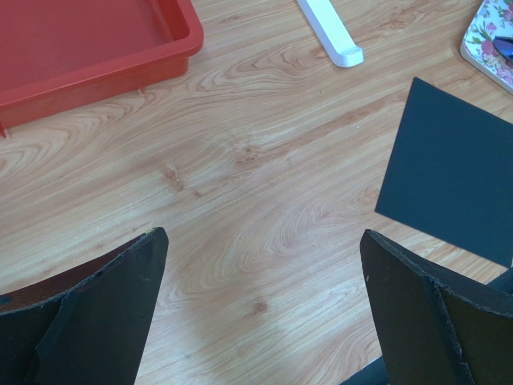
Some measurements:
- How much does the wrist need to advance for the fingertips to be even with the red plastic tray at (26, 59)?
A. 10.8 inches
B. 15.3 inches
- A.
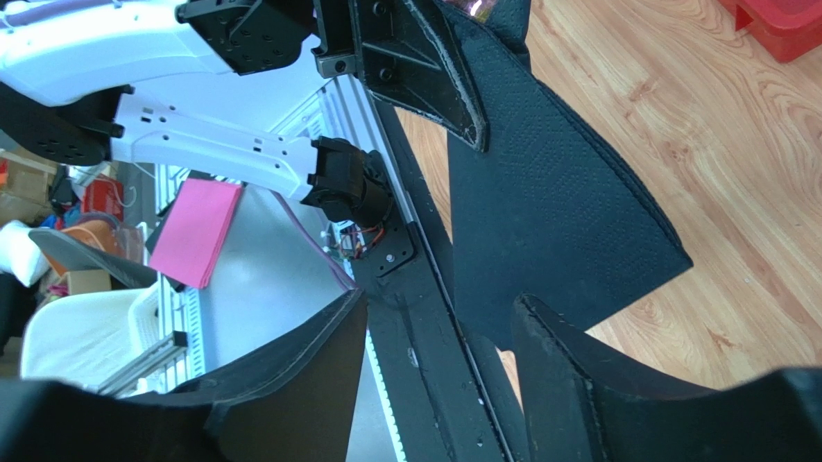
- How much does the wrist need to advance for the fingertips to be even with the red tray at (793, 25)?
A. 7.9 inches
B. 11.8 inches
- B.
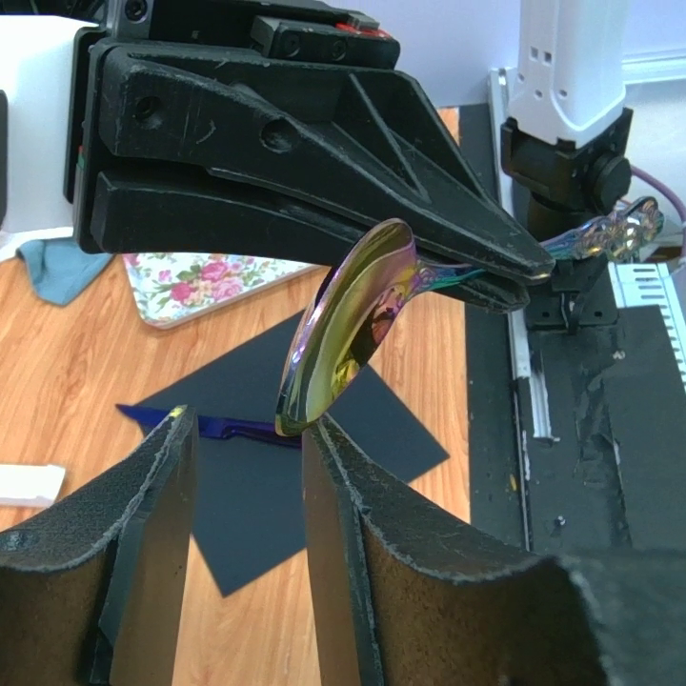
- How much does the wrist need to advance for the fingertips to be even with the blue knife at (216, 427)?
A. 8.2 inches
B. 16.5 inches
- A.
